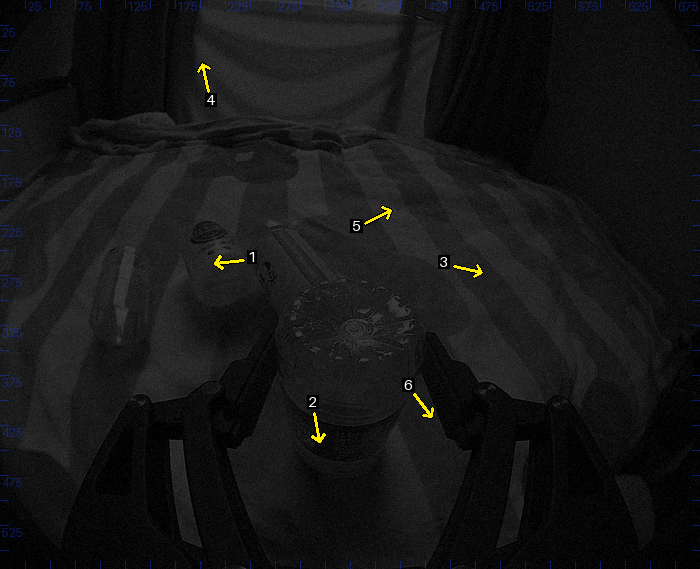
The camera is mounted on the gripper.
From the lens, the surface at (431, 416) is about 176 millimeters away.
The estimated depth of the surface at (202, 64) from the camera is 733 millimeters.
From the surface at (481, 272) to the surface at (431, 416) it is 229 millimeters.
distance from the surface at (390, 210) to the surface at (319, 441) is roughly 384 millimeters
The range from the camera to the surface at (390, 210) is 438 millimeters.
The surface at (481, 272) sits 339 millimeters from the camera.
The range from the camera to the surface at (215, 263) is 210 millimeters.
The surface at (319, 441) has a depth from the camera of 108 millimeters.
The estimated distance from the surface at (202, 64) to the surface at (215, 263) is 1086 millimeters.
